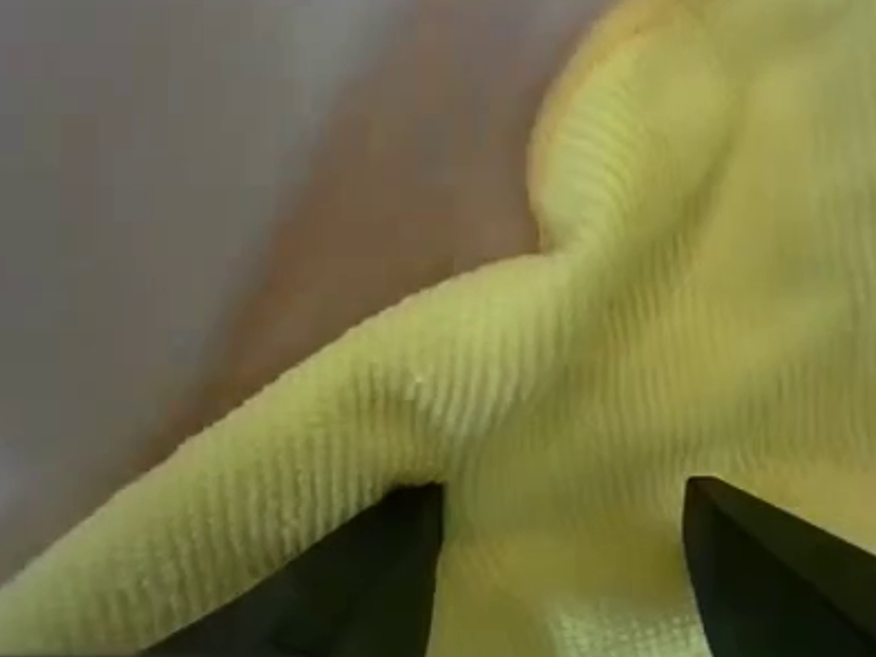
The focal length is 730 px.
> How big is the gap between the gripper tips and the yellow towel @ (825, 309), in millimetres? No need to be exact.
approx 52 millimetres
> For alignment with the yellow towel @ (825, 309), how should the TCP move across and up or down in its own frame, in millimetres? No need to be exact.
42 millimetres to the right and 27 millimetres up
